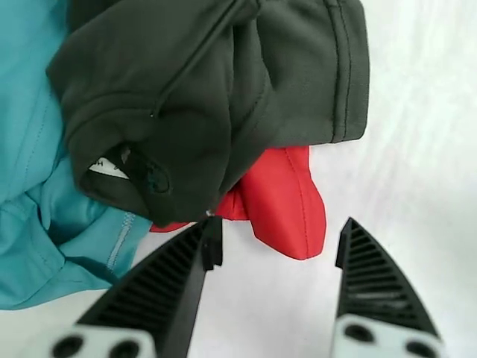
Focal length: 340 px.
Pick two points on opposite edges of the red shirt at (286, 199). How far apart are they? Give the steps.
Physical size ≈ 5.6 cm
Opposite edges: (262, 241), (308, 162)
Size in the image = √((308 - 262)² + (241 - 162)²) = 91 px
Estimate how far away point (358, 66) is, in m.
0.180
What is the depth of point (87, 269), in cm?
22.2
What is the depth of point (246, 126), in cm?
16.3
